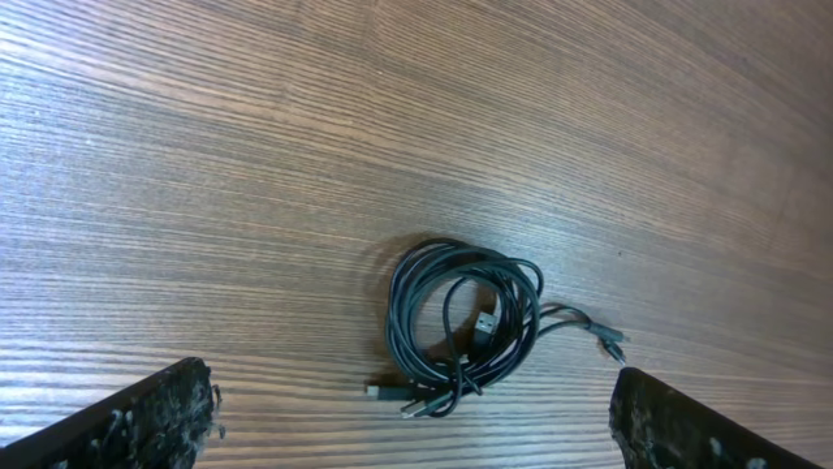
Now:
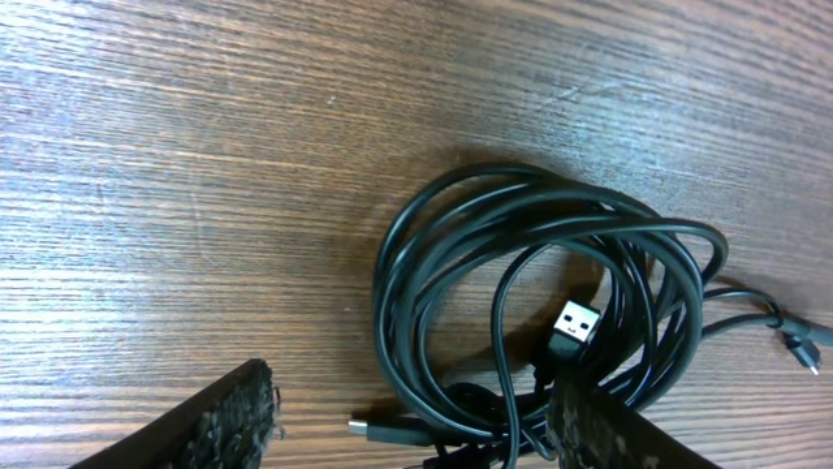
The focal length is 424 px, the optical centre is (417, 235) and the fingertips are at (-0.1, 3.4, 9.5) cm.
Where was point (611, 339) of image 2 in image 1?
[503, 330]
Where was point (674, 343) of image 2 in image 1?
[526, 331]
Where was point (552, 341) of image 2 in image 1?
[475, 336]
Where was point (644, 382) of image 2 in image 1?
[512, 359]
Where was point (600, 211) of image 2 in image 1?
[488, 259]
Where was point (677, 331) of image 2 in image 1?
[529, 325]
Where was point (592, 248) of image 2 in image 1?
[486, 279]
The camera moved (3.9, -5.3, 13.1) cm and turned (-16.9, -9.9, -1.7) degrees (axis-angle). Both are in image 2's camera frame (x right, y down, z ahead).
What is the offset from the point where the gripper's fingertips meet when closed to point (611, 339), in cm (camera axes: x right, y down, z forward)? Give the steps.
Match in image 1: (503, 330)
Lens distortion: small
Corrected for the turn = (503, 330) rotated by (16.9, 9.9, 1.7) degrees = (579, 208)
Parallax in y = 208 − 339 = -131 px
Pixels from centre = 208 − 235 = -27 px
Depth = (focal length × move down − pixels from centre × move ahead) / parallax = (424 × (-5.3) − (-27) × 13.1) / (-131) = (-2247.2 − (-353.7)) / (-131) = -1893.5 / (-131) = 14.5 cm
Right of the camera = (x − centre x) × depth / focal length = (611 − 417) × 14.5 / 424 = 6.6 cm
Down from the camera = (y − centre y) × depth / focal length = (339 − 235) × 14.5 / 424 = 3.6 cm
From the fingertips = (right, down, depth) − fingertips = (6.6, 3.6, 14.5) − (-0.1, 3.4, 9.5) = (6.7, 0.2, 5.0) cm
Between the fingers? no
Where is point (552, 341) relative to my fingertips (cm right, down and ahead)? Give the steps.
Match in image 1: (475, 336)
Lens distortion: small
Corrected for the turn = (475, 336) rotated by (16.9, 9.9, 1.7) degrees = (549, 213)
Parallax in y = 213 − 341 = -128 px
Pixels from centre = 213 − 235 = -22 px
Depth = (focal length × move down − pixels from centre × move ahead) / parallax = (424 × (-5.3) − (-22) × 13.1) / (-128) = (-2247.2 − (-288.2)) / (-128) = -1959 / (-128) = 15.3 cm
Right of the camera = (x − centre x) × depth / focal length = (552 − 417) × 15.3 / 424 = 4.9 cm
Down from the camera = (y − centre y) × depth / focal length = (341 − 235) × 15.3 / 424 = 3.8 cm
From the fingertips = (right, down, depth) − fingertips = (4.9, 3.8, 15.3) − (-0.1, 3.4, 9.5) = (5.0, 0.4, 5.8) cm
Between the fingers? no
